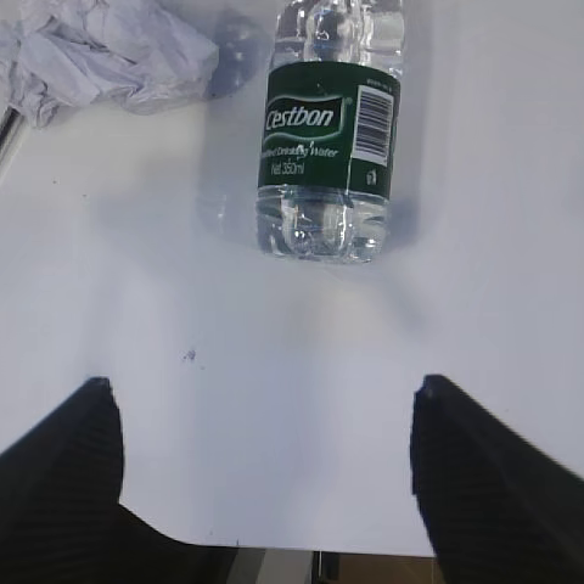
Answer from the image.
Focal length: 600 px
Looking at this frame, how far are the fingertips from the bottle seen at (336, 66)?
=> 17.6 cm
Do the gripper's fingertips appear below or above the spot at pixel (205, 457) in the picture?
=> above
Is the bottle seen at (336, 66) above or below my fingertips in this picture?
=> above
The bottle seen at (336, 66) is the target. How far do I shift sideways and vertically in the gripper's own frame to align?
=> 3.5 cm to the right / 4.6 cm up
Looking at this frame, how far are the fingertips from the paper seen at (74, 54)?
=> 21.8 cm
